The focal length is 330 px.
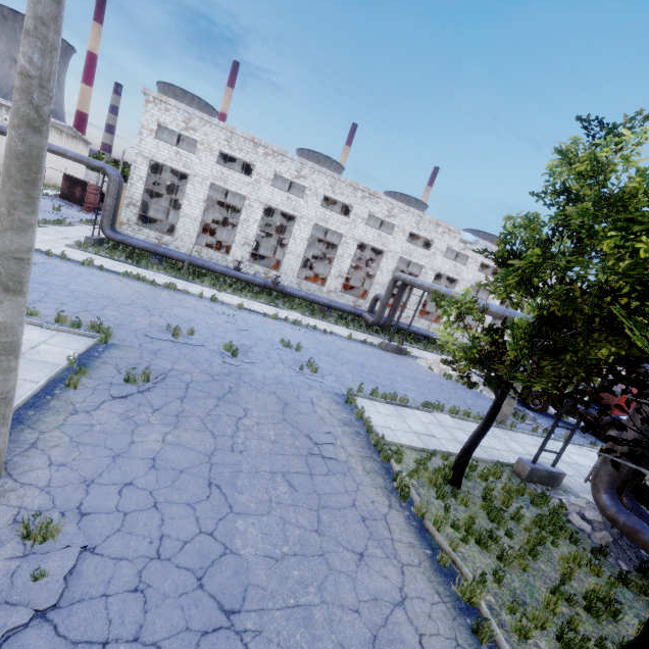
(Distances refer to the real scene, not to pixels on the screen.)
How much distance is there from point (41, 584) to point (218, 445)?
3767 mm

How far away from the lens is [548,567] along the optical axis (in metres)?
7.64

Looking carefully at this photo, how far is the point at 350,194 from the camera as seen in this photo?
29.0m

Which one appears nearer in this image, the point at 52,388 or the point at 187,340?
the point at 52,388

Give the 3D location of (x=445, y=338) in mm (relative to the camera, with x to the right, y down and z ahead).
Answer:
(3443, 387, 9306)

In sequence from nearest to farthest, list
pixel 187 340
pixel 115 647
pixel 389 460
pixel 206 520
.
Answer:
pixel 115 647, pixel 206 520, pixel 389 460, pixel 187 340

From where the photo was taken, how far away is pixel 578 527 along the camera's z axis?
9756mm

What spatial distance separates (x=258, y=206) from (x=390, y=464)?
24073 mm

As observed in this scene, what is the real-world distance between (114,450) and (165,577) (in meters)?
2.84

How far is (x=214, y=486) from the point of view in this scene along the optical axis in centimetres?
650

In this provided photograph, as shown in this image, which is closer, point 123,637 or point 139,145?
point 123,637

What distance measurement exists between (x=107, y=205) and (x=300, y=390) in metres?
19.1

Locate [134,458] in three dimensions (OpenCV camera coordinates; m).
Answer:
(-3.76, 2.65, 6.45)

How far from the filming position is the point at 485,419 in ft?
29.7

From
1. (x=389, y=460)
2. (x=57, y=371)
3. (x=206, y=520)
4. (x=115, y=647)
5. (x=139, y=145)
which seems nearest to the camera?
(x=115, y=647)

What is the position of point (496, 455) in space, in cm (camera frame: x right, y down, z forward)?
(663, 505, 1261)

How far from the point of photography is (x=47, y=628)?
12.3ft

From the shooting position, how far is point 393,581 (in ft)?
19.3

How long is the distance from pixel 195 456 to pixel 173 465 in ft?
1.69

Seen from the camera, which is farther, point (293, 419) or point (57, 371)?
point (293, 419)

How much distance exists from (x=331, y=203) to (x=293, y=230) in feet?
45.2

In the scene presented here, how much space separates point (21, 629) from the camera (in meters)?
3.67

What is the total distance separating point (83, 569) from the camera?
14.4 ft
